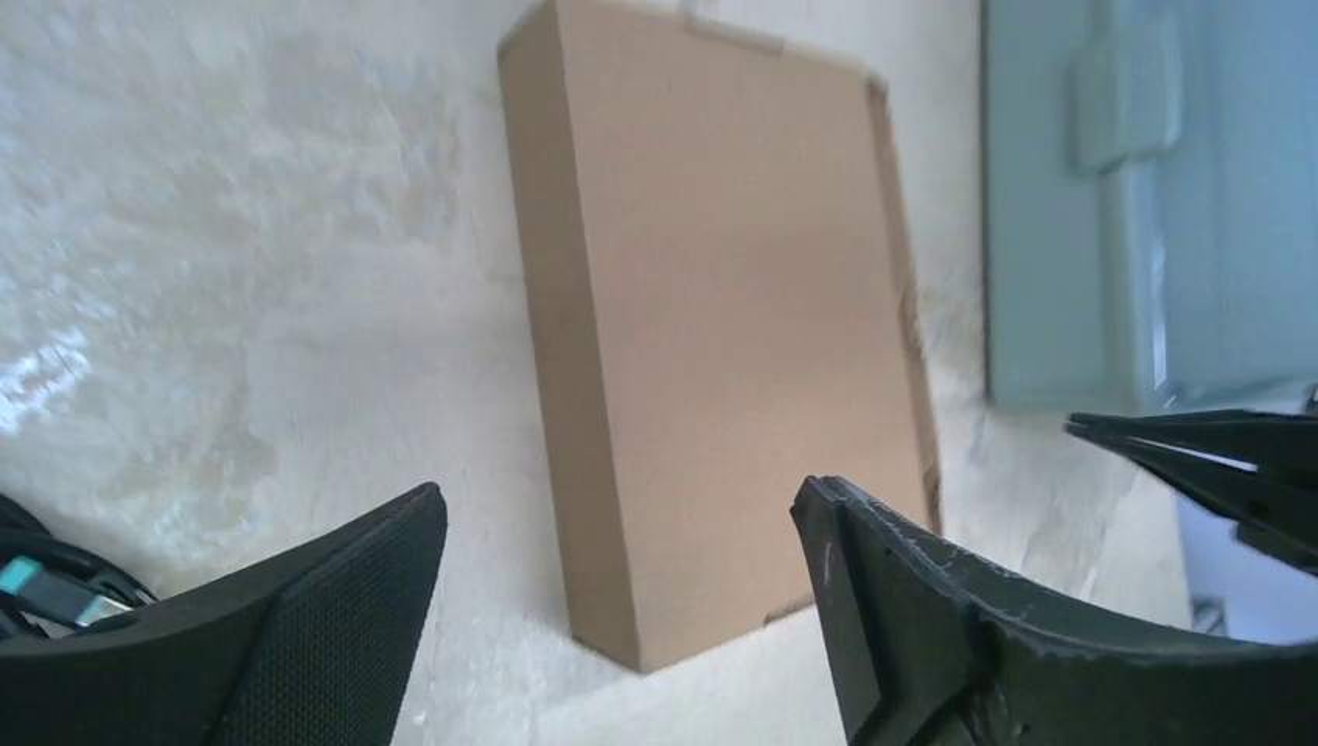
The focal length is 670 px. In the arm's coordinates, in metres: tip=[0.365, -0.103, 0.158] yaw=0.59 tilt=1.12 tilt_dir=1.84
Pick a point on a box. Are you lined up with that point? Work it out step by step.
Box: pixel (711, 224)
Spot straight below the gripper: (446, 491)
Error right in the image ≈ 0.084 m
Error up in the image ≈ 0.111 m
Image right, in the arm's axes = (cos(yaw), sin(yaw)) = (cos(0.59), sin(0.59)) = (0.831, 0.556)
Image up, in the arm's axes = (-sin(yaw), cos(yaw)) = (-0.556, 0.831)
Move = error right * image right + error up * image up = 0.084 * (0.831, 0.556) + 0.111 * (-0.556, 0.831) = (0.008, 0.139) m
Goal = tip + move = (0.365, -0.103) + (0.008, 0.139) = (0.373, 0.036) m
Distance to move = sqrt(0.008^2 + 0.139^2) = 0.139 m
Lined up (within 0.02 m)? 0.139 >= 0.02, so no
